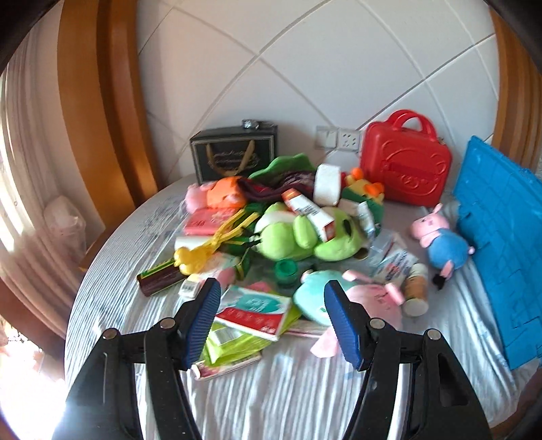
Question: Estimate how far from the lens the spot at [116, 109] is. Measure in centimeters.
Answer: 49.8 centimeters

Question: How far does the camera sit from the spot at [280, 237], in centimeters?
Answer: 35.0 centimeters

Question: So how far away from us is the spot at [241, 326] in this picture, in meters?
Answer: 0.265 meters

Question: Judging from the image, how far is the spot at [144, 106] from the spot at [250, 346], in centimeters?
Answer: 85.1 centimeters

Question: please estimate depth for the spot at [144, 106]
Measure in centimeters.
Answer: 59.0 centimeters

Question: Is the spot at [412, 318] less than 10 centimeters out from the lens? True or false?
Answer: false

